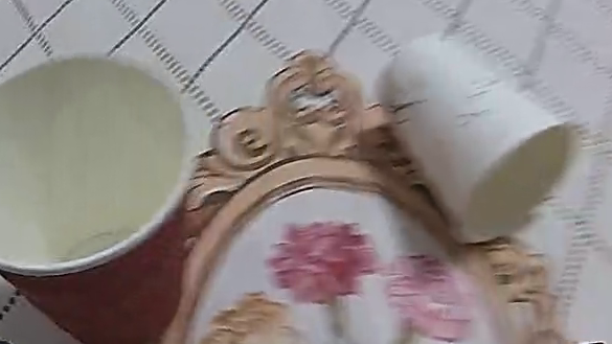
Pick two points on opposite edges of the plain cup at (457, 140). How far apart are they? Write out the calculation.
Real size ≈ 6.5 cm
Edges: (424, 180), (514, 75)
Size in pixels = √((514 − 424)² + (180 − 75)²) = 138 px
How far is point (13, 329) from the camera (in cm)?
26.5
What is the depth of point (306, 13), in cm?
39.3
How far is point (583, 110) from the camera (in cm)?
35.6
